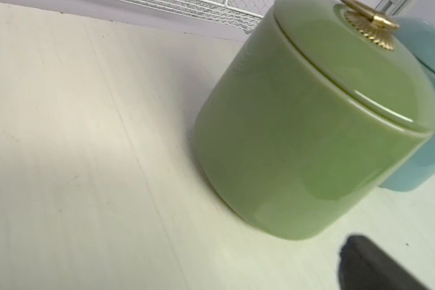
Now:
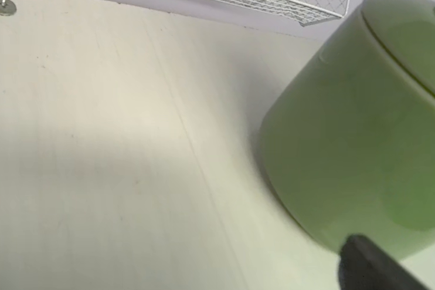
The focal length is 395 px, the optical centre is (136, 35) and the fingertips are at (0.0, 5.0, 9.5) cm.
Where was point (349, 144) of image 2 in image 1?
[268, 130]
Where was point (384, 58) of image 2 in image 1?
[291, 52]
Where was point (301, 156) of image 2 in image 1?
[229, 144]
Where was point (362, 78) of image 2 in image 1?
[275, 71]
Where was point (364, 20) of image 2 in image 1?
[275, 18]
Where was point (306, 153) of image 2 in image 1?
[233, 141]
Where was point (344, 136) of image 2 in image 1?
[263, 123]
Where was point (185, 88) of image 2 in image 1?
[125, 90]
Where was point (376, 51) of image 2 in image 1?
[285, 46]
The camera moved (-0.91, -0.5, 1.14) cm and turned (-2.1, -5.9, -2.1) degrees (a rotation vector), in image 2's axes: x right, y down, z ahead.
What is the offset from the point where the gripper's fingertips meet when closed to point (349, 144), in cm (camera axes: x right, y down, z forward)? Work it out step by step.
Same point in image 1: (268, 130)
Lens distortion: small
With the camera's turn undone = (268, 130) rotated by (2.1, 5.9, 2.1) degrees = (310, 124)
Disparity in x = 310 − 349 = -39 px
Pixels from centre = 310 − 136 = 174 px
Depth = (focal length × move right − pixels from centre × move ahead) / disparity = (395 × (-0.91) − 174 × 1.14) / (-39) = (-359.45 − 198.36) / (-39) = -557.81 / (-39) = 14.3 cm
Right of the camera ≈ 7.7 cm
Down from the camera ≈ 3.7 cm
Offset = (right, down, depth) − fingertips = (7.7, 3.7, 14.3) − (0.0, 5.0, 9.5) = (7.7, -1.3, 4.8) cm
Between the fingers? no
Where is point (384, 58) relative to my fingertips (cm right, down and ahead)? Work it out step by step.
Same point in image 1: (291, 52)
Lens distortion: small
With the camera's turn undone = (291, 52) rotated by (2.1, 5.9, 2.1) degrees = (339, 45)
Disparity in x = 339 − 384 = -45 px
Pixels from centre = 339 − 136 = 203 px
Depth = (focal length × move right − pixels from centre × move ahead) / disparity = (395 × (-0.91) − 203 × 1.14) / (-45) = (-359.45 − 231.42) / (-45) = -590.87 / (-45) = 13.1 cm
Right of the camera = (x − centre x) × depth / focal length = (384 − 136) × 13.1 / 395 = 8.2 cm
Down from the camera = (y − centre y) × depth / focal length = (58 − 35) × 13.1 / 395 = 0.8 cm
Offset = (right, down, depth) − fingertips = (8.2, 0.8, 13.1) − (0.0, 5.0, 9.5) = (8.2, -4.2, 3.6) cm
Between the fingers? no
